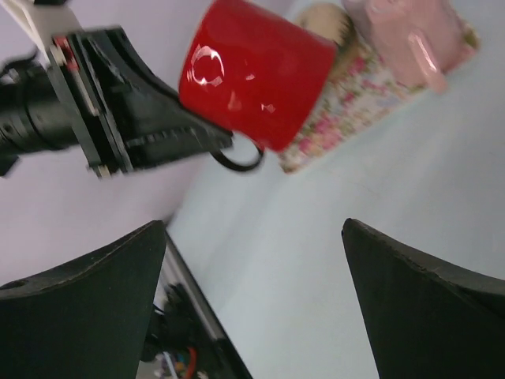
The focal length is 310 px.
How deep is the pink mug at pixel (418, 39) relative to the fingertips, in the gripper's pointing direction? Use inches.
Approximately 9.5 in.
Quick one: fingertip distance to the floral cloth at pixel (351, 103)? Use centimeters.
Looks like 36.7 cm.
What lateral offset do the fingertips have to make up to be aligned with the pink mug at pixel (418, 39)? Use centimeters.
It comes to 17.0 cm to the right.
